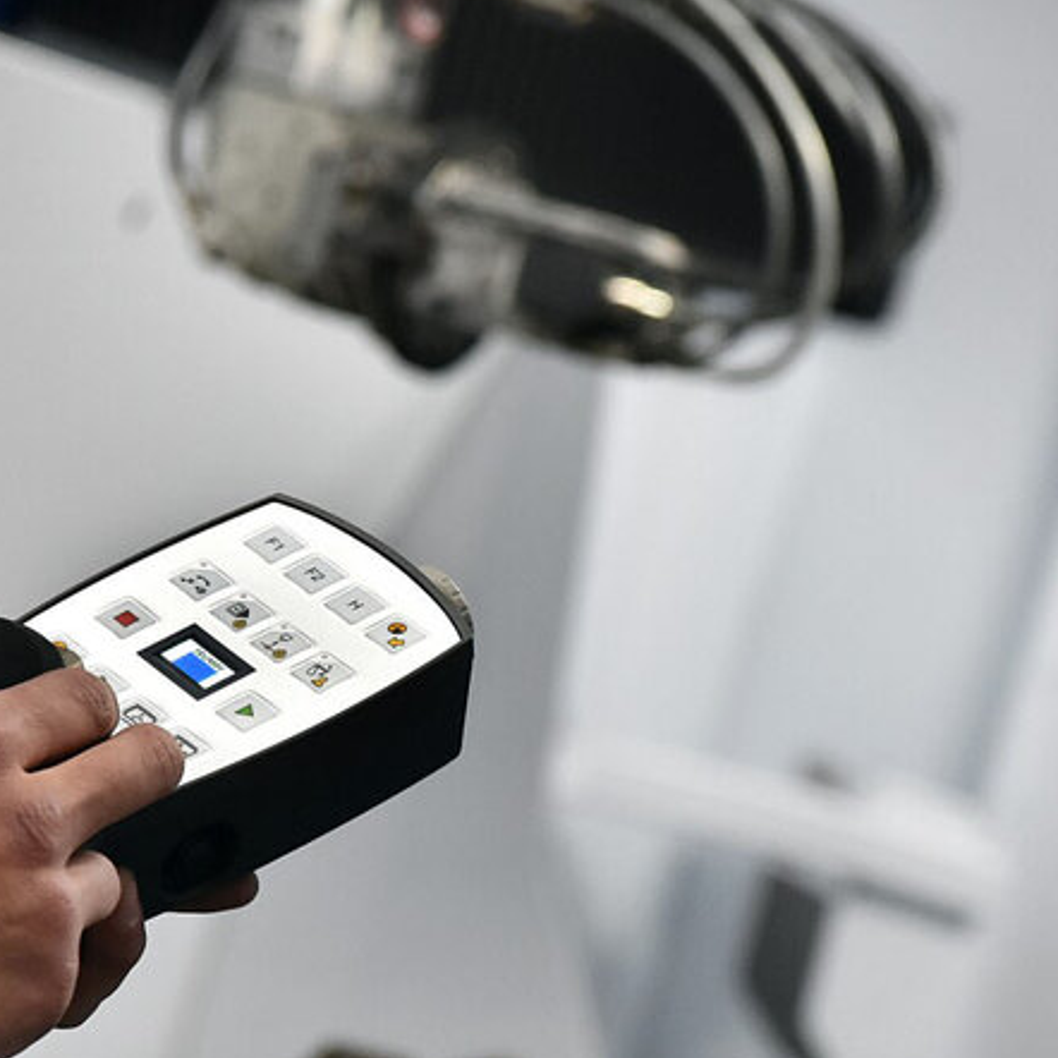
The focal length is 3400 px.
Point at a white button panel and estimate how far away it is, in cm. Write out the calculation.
Location: (264, 625)
Opposite edges: (39, 630), (446, 611)
Span in pixels = sqrt((446 - 39)^2 + (630 - 611)^2) = 407 px
Actual span: about 11.3 cm
Depth = focal length * actual span / span in pixels = 3400 * 11.3 / 407 = 94.4 cm
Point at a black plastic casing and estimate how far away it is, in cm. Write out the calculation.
Location: (293, 764)
Opposite edges: (135, 879), (470, 630)
Span in pixels = sqrt((470 - 135)^2 + (879 - 630)^2) = 417 px
Actual span: about 11.2 cm
Depth = focal length * actual span / span in pixels = 3400 * 11.2 / 417 = 91.3 cm
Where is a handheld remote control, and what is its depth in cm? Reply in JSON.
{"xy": [230, 683], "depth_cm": 93.2}
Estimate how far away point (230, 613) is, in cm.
95.1
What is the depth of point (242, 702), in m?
0.925
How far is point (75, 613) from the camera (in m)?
0.947
